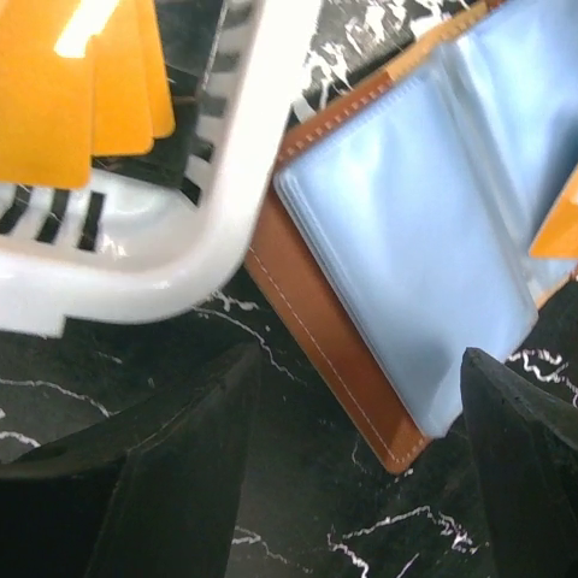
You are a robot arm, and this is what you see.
fingertip-to-card holder at (379, 192) distance (centimetres):
4.7
